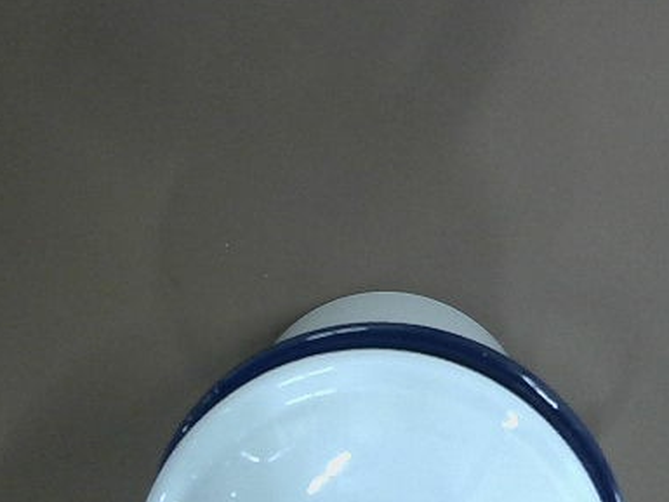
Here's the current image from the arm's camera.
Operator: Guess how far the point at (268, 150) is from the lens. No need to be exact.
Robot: approximately 28 cm
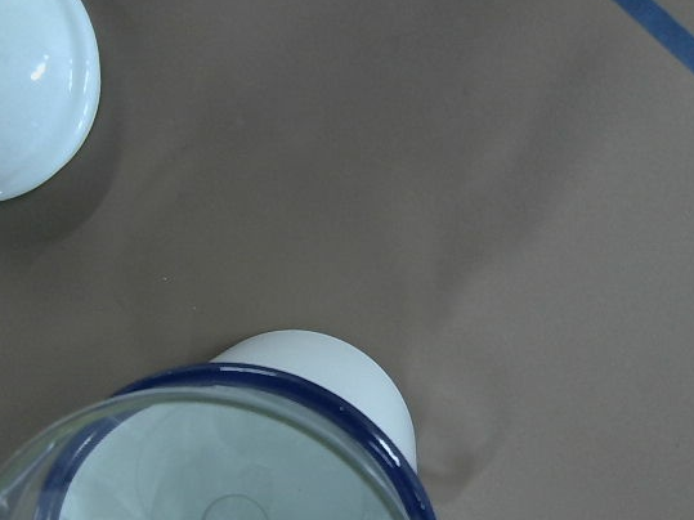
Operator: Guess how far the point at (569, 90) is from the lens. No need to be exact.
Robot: approximately 23 cm
